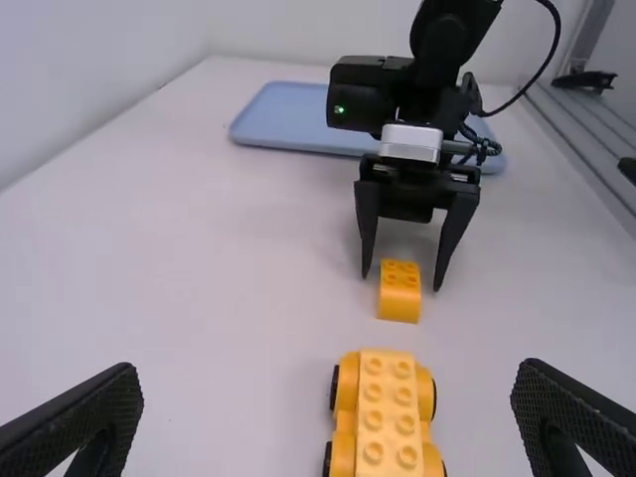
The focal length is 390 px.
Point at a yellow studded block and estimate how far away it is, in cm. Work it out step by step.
Location: (400, 285)
Edges: (398, 321), (402, 262)
Apparent size = sqrt((402 - 398)**2 + (321 - 262)**2) = 59 px
Real size ~ 4.9 cm
Depth = focal length * real size / apparent size = 390 * 4.9 / 59 = 32.4 cm
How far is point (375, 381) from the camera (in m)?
0.215
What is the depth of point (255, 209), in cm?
40.8
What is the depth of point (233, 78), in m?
0.752
